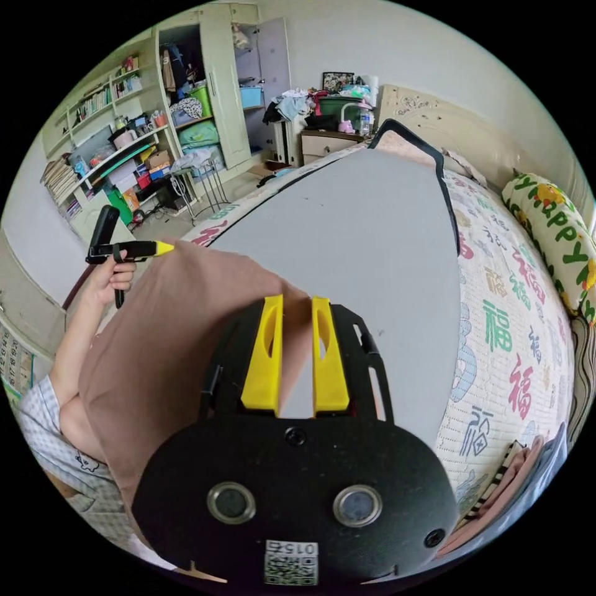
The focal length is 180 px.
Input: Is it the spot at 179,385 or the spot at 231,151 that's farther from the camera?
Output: The spot at 231,151
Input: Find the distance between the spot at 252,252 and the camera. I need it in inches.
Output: Approximately 12.2 inches
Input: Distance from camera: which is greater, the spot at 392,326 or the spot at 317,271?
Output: The spot at 317,271
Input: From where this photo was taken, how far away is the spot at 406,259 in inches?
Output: Approximately 11.3 inches
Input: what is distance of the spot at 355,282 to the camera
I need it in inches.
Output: Approximately 10.3 inches
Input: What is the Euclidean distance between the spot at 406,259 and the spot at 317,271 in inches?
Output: Approximately 6.8 inches
